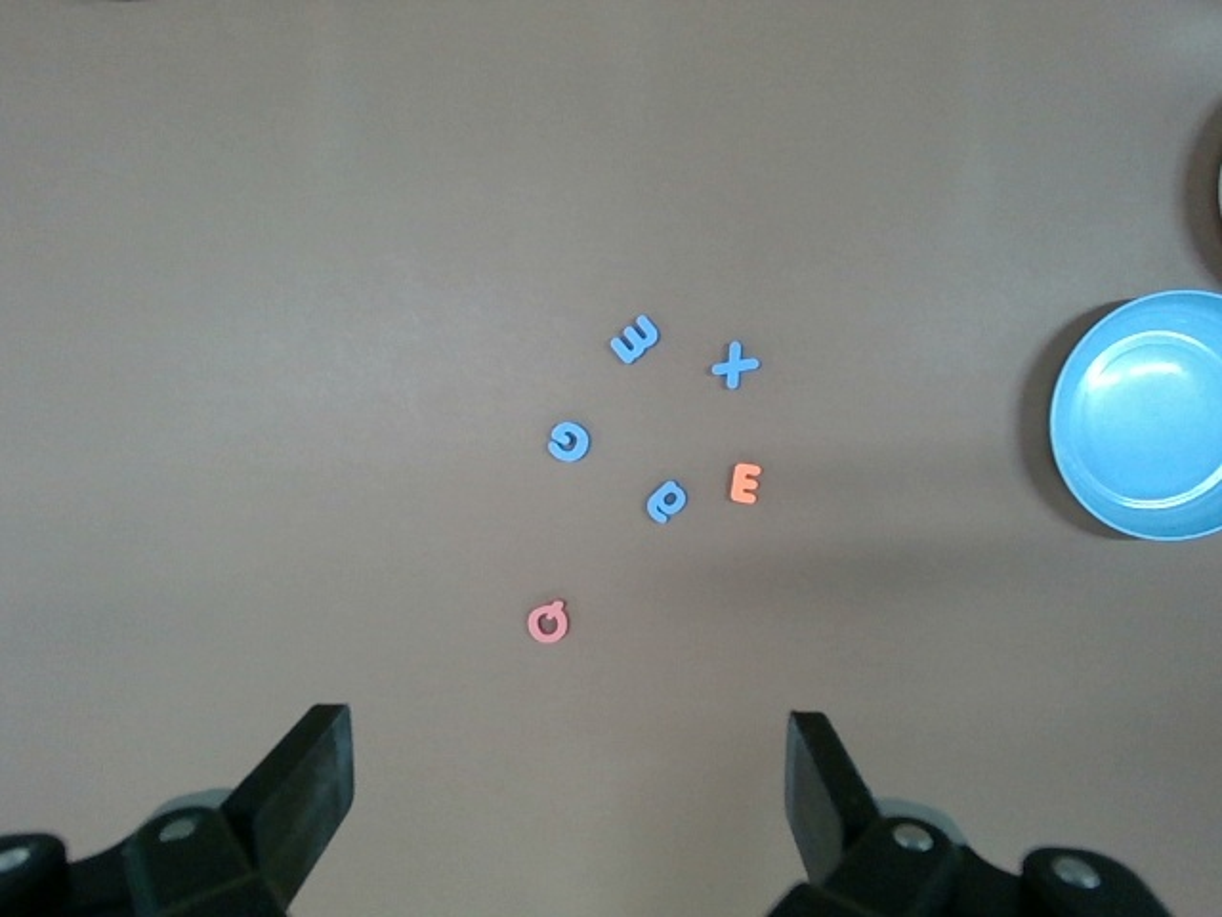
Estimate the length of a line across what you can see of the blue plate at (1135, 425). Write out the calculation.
Real size: about 18.8 cm
Edges: (1136, 300), (1136, 535)
Apparent size = 535 - 300 = 235 px
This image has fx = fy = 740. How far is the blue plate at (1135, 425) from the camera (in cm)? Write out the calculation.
Distance from the camera = focal length * real size / apparent size = 740 * 18.8 / 235 = 59.2 cm
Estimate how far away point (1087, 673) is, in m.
0.625
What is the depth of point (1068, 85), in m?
0.588
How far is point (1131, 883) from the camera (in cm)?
9.5
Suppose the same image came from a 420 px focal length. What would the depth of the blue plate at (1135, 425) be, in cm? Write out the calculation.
Distance from the camera = focal length * real size / apparent size = 420 * 18.8 / 235 = 33.6 cm
